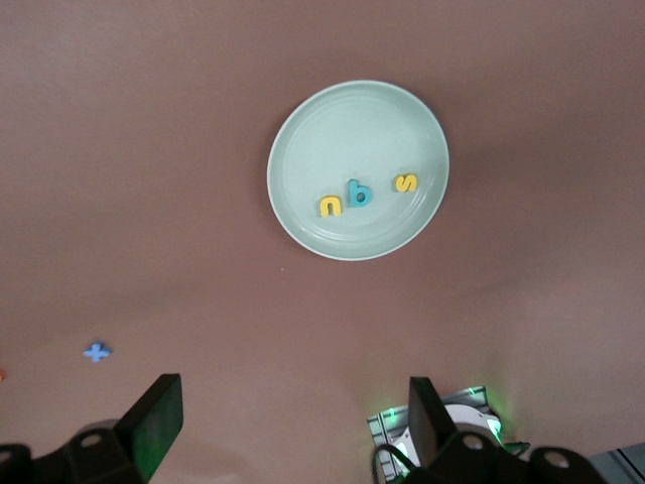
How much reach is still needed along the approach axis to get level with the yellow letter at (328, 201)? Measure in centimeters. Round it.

about 29 cm

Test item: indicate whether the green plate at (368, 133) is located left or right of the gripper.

right

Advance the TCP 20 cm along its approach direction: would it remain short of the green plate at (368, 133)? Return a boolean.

true

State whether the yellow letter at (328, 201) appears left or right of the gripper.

right

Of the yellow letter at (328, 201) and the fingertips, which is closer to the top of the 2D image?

the yellow letter at (328, 201)

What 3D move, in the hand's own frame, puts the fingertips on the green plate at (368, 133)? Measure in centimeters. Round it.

right by 6 cm, up by 15 cm, forward by 28 cm

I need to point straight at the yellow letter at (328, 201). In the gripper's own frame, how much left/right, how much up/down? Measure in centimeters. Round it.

right by 2 cm, up by 7 cm

